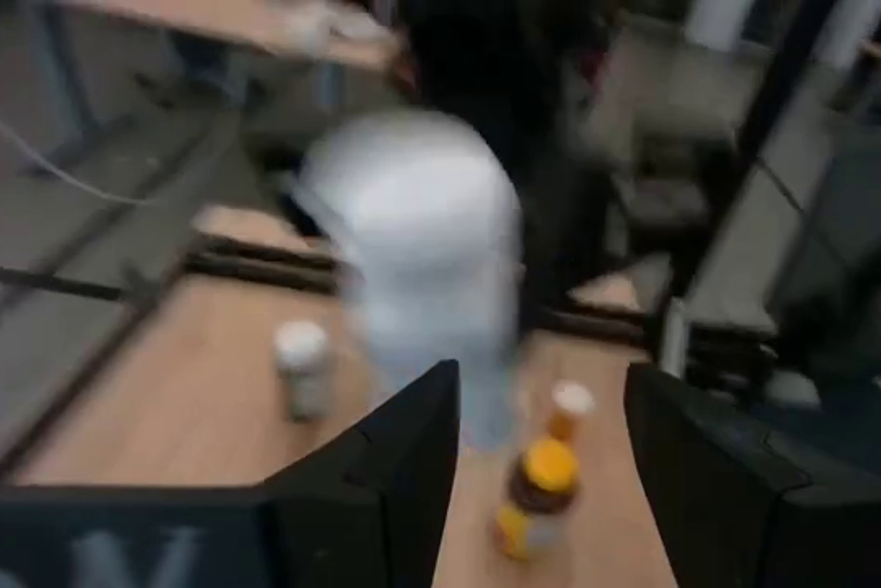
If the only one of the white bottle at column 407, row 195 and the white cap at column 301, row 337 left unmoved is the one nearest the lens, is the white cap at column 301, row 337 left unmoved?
No

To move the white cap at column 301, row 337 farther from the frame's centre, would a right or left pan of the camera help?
Right

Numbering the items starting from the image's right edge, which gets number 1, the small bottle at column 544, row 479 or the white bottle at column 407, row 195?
The small bottle

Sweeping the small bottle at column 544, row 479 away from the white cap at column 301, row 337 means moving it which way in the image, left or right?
Right

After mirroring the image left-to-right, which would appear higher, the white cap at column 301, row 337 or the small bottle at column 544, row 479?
The white cap

